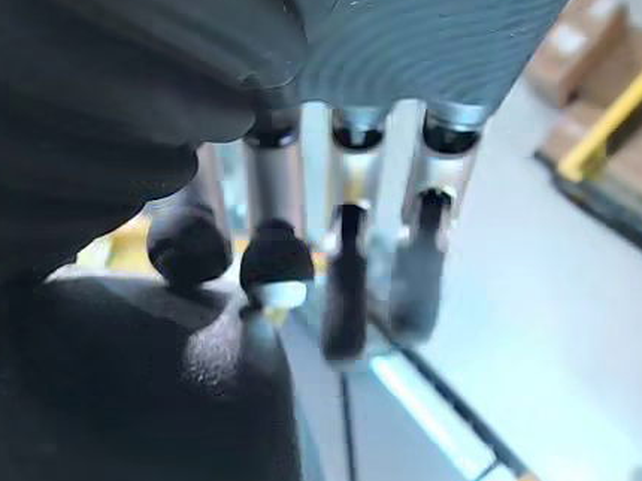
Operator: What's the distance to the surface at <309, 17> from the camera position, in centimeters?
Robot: 6.8 centimeters, roughly.
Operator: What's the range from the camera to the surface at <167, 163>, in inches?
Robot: It's about 2.6 inches away.
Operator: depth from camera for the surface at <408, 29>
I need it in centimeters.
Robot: 7.7 centimeters or so.
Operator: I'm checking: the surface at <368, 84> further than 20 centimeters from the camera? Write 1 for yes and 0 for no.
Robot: 0
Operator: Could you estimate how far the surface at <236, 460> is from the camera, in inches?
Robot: 2.2 inches from the camera.
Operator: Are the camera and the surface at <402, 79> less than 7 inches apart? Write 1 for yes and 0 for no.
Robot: 1
